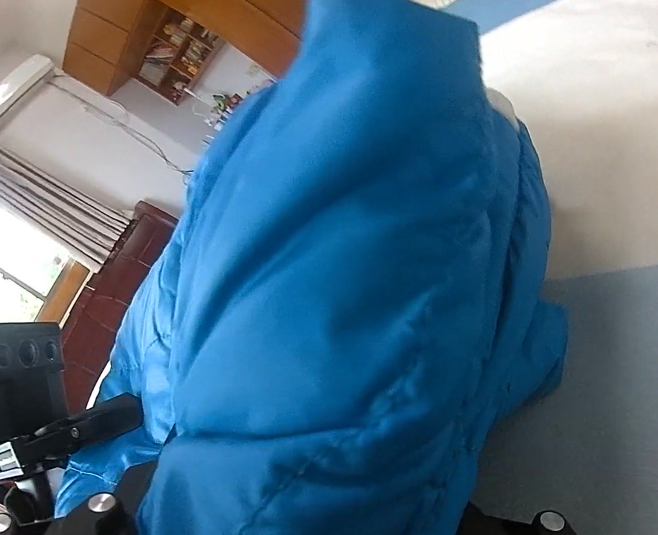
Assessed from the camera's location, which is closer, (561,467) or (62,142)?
(561,467)

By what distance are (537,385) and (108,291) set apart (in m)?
2.493

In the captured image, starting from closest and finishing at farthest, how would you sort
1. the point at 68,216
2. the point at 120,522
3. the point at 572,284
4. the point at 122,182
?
1. the point at 120,522
2. the point at 572,284
3. the point at 68,216
4. the point at 122,182

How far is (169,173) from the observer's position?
271.4 cm

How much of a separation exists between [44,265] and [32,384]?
249.0cm

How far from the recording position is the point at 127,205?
7.980ft

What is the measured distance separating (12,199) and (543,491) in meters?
2.801

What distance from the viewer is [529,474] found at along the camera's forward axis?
3.14 inches

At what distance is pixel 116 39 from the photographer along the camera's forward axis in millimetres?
2008

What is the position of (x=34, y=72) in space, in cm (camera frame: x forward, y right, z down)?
(190.6, -215.7, -169.8)

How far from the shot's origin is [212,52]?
2445mm

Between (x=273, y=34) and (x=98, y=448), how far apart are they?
7.534 feet

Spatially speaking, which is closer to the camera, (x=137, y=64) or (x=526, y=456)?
(x=526, y=456)

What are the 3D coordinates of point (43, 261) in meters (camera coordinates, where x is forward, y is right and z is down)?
(1.992, -1.940, -0.135)

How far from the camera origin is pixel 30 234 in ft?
6.429

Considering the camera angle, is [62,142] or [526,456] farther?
[62,142]

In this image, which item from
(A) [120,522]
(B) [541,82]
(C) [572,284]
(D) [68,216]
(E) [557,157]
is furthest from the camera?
(D) [68,216]

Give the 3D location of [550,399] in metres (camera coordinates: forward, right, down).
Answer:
(0.090, 0.067, 0.035)

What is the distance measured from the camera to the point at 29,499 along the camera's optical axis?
0.147 metres

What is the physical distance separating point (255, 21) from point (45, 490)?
7.642 ft

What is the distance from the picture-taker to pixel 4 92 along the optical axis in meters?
1.728

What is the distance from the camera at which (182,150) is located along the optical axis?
2825mm

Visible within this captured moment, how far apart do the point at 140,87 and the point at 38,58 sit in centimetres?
99.7
